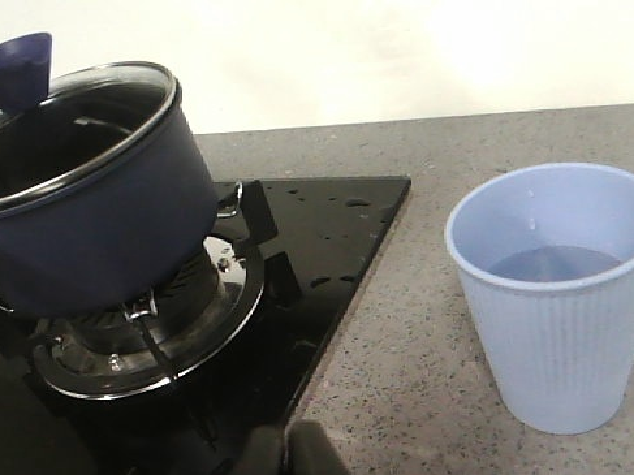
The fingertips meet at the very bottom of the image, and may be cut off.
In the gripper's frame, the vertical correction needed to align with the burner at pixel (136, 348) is 0.107 meters down.
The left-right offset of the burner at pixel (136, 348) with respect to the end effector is 0.098 meters left.
